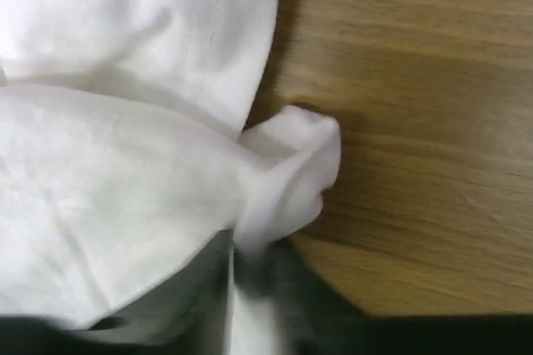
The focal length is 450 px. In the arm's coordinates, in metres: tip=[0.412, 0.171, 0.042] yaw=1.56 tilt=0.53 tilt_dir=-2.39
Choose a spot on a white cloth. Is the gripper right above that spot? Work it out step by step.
White cloth: pixel (86, 44)
Where the gripper would land: (250, 238)
Error right in the image ≈ -0.046 m
Error up in the image ≈ 0.062 m
Image right, in the arm's axes = (cos(yaw), sin(yaw)) = (cos(1.56), sin(1.56)) = (0.011, 1.000)
Image up, in the arm's axes = (-sin(yaw), cos(yaw)) = (-1.000, 0.011)
Move = error right × image right + error up × image up = -0.046 × (0.011, 1.000) + 0.062 × (-1.000, 0.011) = (-0.063, -0.045) m
Goal = tip + move = (0.412, 0.171) + (-0.063, -0.045) = (0.349, 0.126) m
Length of the move = √((-0.063)² + (-0.045)²) = 0.077 m
Lined up (within 0.02 m)? 0.077 ≥ 0.02, so no
